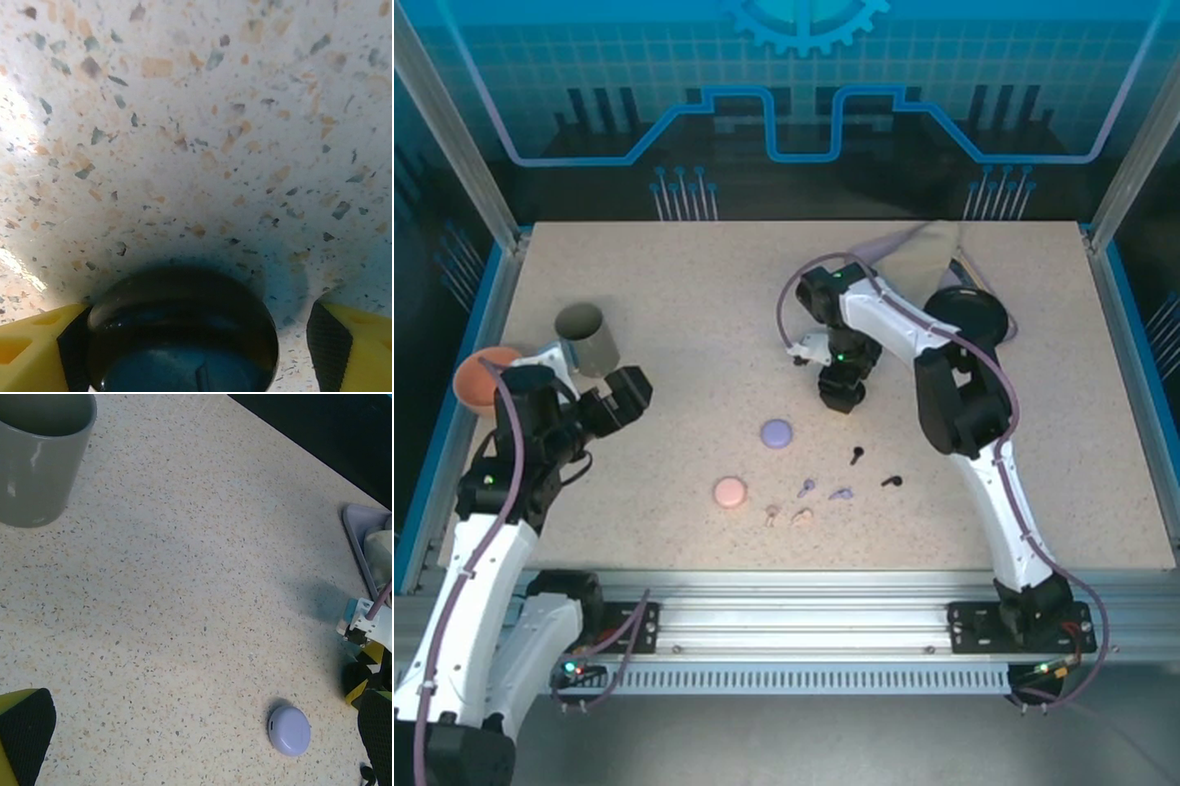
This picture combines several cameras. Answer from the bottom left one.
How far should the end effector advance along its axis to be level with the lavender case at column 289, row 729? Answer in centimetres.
~15.8 cm
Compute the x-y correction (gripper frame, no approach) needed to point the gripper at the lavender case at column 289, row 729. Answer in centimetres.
8.6 cm to the right, 20.2 cm down
